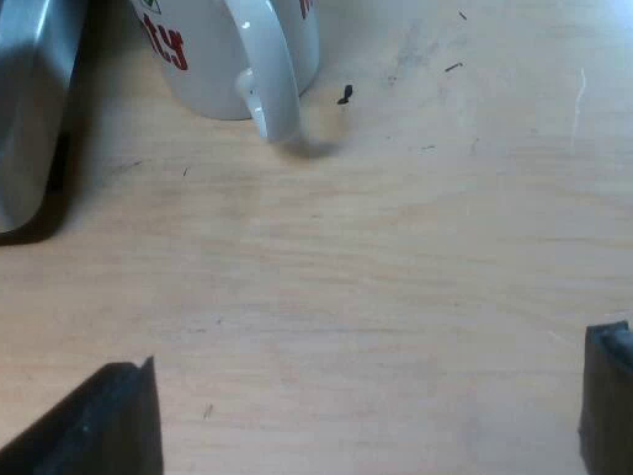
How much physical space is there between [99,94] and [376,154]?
5.89 inches

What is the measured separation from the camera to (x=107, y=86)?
0.40m

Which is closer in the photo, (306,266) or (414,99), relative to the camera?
(306,266)

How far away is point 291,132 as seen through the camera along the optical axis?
12.74 inches

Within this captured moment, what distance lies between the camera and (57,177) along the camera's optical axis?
365 mm

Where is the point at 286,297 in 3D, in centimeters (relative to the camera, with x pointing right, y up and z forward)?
(-1.3, -2.5, 31.5)

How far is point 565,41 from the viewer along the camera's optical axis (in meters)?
0.37

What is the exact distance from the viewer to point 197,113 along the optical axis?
1.236 feet

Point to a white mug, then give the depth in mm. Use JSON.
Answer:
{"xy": [222, 6], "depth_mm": 306}

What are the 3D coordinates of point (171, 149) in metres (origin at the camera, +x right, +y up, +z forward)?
(-0.070, 0.043, 0.366)

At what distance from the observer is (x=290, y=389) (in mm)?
293

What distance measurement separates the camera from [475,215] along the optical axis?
32.5 cm

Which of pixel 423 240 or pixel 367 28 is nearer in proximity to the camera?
pixel 423 240

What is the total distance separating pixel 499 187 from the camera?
1.088 ft

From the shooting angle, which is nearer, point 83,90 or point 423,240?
point 423,240

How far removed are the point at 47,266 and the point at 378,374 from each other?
0.507 feet

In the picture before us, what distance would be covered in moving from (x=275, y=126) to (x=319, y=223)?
4.7cm

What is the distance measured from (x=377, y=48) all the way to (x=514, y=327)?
0.555ft
